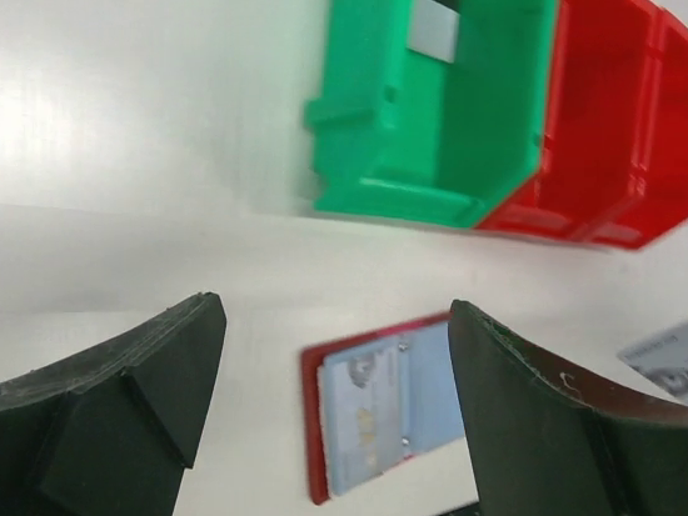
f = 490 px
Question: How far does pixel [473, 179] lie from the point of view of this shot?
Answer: 31.7 cm

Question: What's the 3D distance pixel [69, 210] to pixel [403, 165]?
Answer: 20.0 cm

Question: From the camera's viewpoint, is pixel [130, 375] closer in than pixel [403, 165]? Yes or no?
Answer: yes

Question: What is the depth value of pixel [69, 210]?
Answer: 22.5 cm

